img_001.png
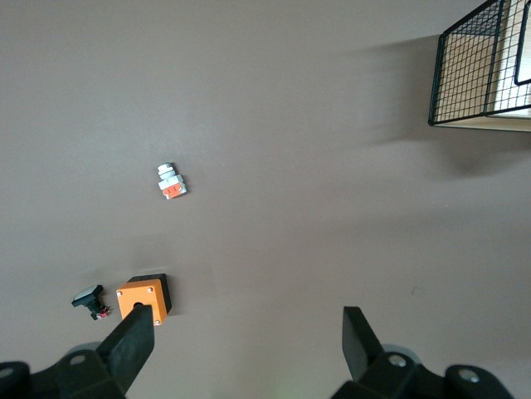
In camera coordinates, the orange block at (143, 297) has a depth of 57.9 cm.
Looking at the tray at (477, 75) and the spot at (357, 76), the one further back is the spot at (357, 76).
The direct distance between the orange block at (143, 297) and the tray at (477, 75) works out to 64.8 cm.
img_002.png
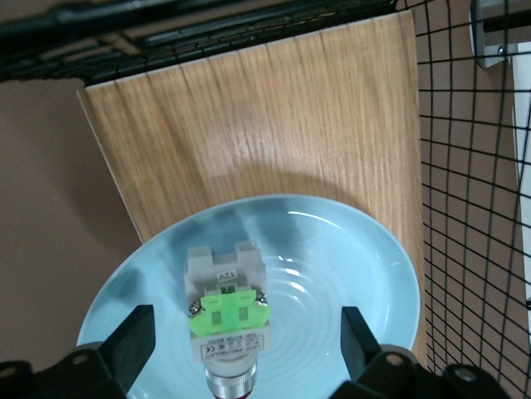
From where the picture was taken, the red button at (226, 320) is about 14.4 cm away.
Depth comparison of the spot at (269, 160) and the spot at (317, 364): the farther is the spot at (317, 364).
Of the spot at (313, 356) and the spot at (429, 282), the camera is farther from the spot at (429, 282).
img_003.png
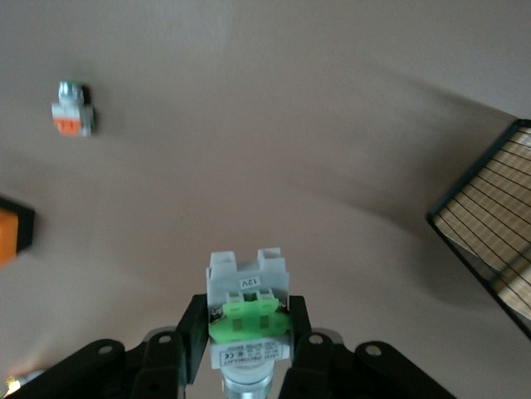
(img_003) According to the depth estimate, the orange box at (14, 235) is 46.8 cm from the camera.
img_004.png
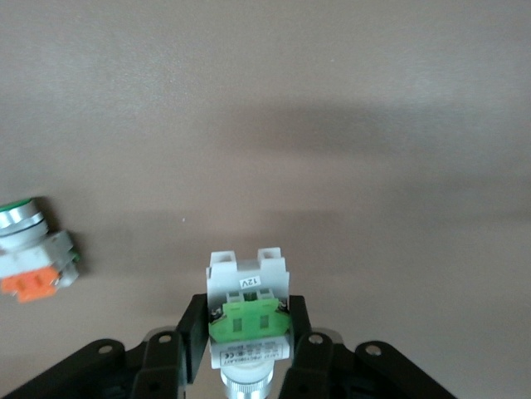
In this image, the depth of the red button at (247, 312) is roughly 14.1 cm.
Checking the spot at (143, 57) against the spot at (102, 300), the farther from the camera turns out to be the spot at (102, 300).
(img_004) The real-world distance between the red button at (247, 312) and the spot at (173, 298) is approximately 12.9 cm.
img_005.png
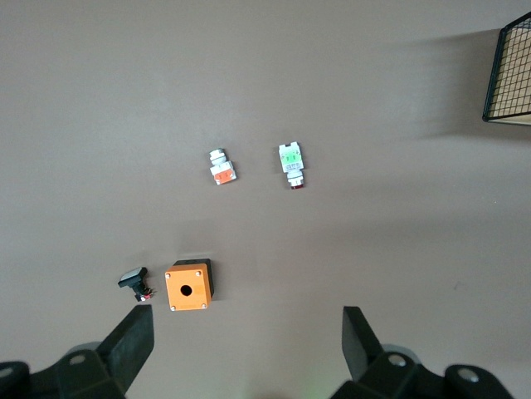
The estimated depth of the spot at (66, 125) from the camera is 61.5 cm.
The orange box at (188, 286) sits 60.5 cm from the camera.
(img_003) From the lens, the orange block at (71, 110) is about 39.8 cm away.
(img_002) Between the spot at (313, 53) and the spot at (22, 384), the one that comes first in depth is the spot at (22, 384).
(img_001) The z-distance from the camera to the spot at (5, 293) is 64.9 cm.
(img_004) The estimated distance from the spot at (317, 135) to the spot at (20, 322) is 26.4 cm.
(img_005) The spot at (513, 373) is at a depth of 66.0 cm.
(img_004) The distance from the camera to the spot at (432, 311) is 27.5 cm.
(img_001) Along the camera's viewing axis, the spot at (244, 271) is 63.4 cm out.
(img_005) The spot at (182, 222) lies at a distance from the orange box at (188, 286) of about 12.4 cm.
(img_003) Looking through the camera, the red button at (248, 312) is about 14.0 cm away.
